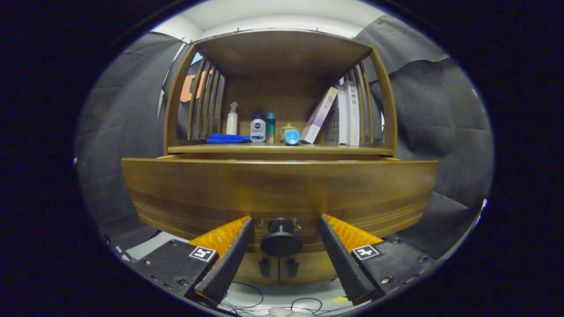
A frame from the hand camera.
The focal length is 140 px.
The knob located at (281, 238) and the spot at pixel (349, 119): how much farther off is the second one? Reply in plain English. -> Along the optical axis, the spot at pixel (349, 119) lies beyond the knob located at (281, 238) by 30.8 cm.
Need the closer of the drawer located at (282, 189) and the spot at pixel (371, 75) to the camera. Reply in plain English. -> For the drawer located at (282, 189) versus the spot at pixel (371, 75), closer to the camera is the drawer located at (282, 189).
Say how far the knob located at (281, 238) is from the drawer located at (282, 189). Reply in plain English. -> The knob located at (281, 238) and the drawer located at (282, 189) are 5.3 cm apart.
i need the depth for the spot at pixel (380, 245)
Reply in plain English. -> The range from the camera to the spot at pixel (380, 245) is 6.0 cm.
